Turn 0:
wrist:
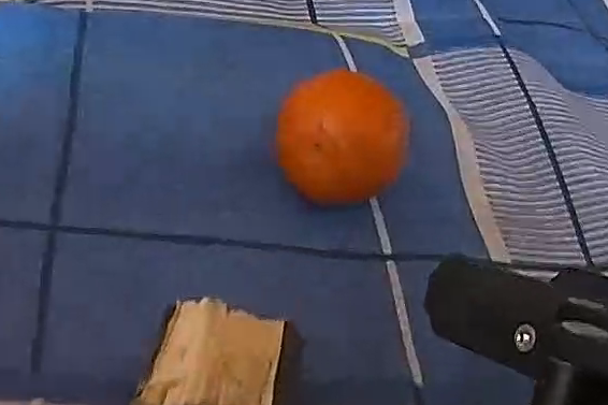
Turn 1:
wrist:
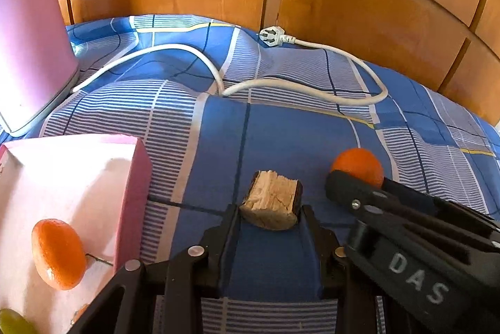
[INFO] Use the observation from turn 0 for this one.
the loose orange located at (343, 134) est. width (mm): 39
